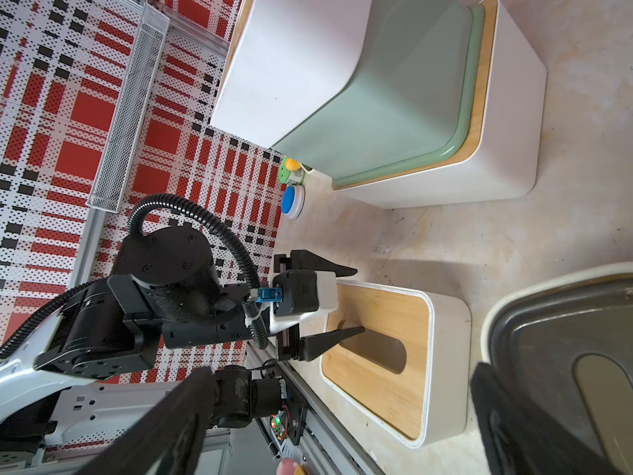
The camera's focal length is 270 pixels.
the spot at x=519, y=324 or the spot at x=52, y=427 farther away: spot at x=52, y=427
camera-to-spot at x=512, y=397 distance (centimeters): 7.5
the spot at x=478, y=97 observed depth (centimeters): 18.7
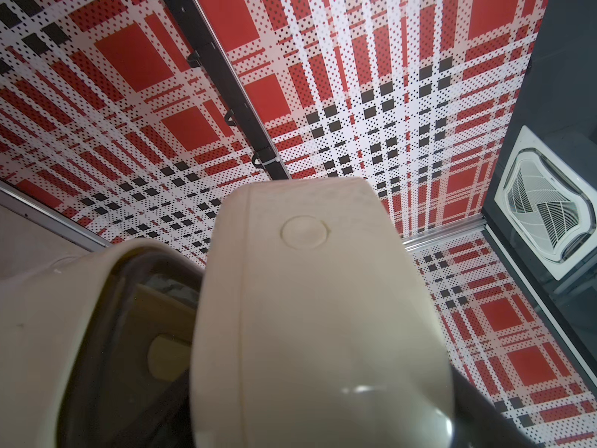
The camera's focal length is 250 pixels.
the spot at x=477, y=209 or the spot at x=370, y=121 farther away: spot at x=477, y=209
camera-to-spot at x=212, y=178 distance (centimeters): 54.6
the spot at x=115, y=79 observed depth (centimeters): 39.4
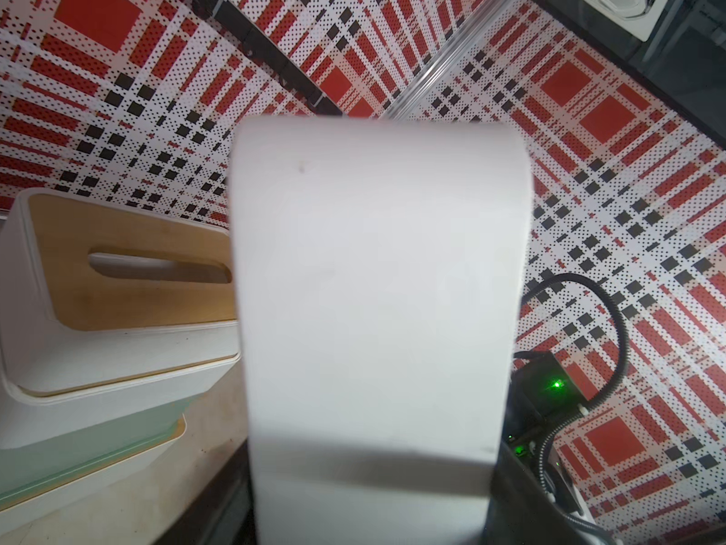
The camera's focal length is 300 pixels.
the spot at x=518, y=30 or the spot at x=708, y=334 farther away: spot at x=518, y=30
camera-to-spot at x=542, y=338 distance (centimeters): 65.1
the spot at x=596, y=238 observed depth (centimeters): 60.8
